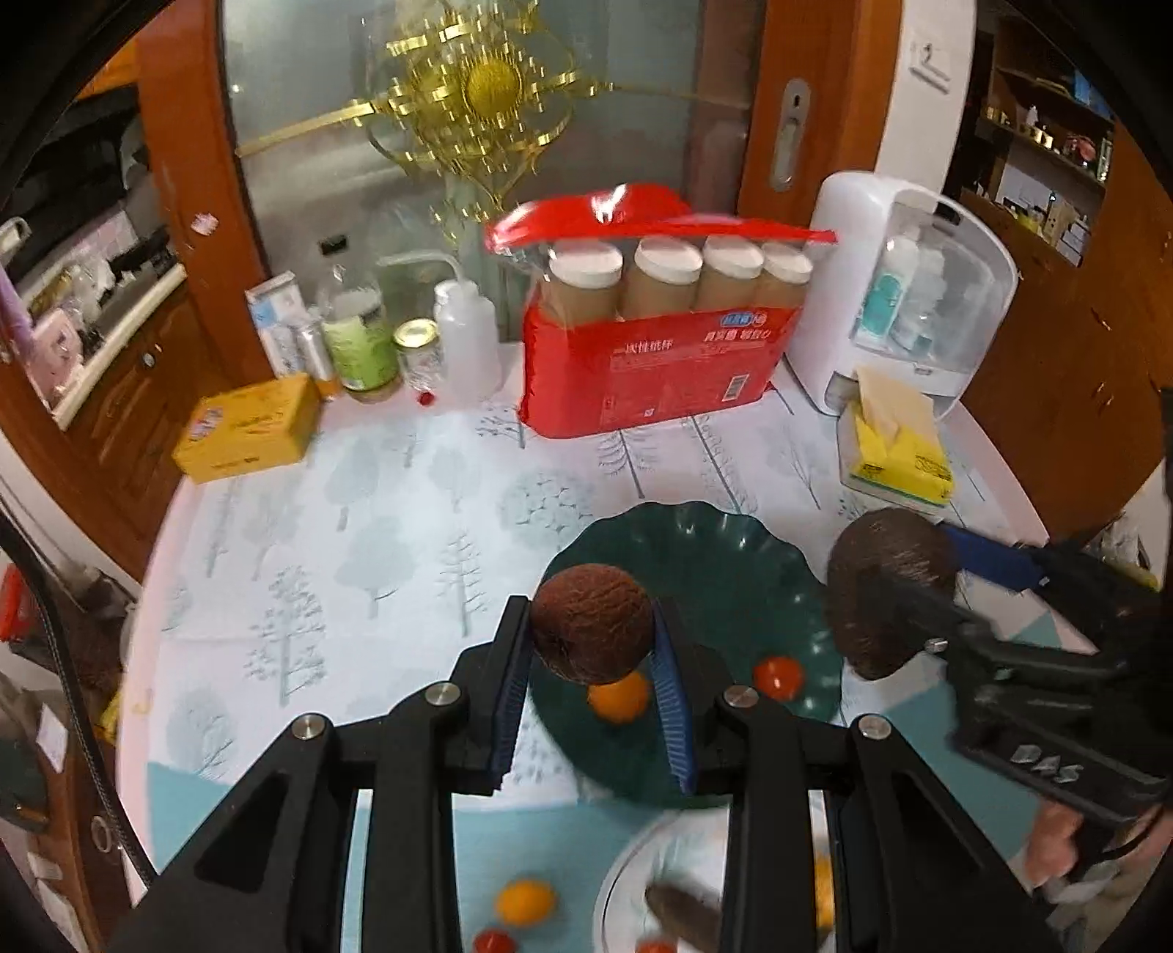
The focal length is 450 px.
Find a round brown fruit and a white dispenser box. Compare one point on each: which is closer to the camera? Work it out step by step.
Round brown fruit: pixel (590, 630), depth ≈ 10.0 cm
White dispenser box: pixel (910, 292), depth ≈ 40.6 cm
Comparison: 10.0 < 40.6
Closer: round brown fruit
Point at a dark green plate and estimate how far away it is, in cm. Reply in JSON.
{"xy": [733, 556], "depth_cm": 35.6}
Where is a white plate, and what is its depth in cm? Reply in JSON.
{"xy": [624, 872], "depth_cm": 22.0}
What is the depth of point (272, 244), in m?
0.387
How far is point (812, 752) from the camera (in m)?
0.064
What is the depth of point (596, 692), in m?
0.268
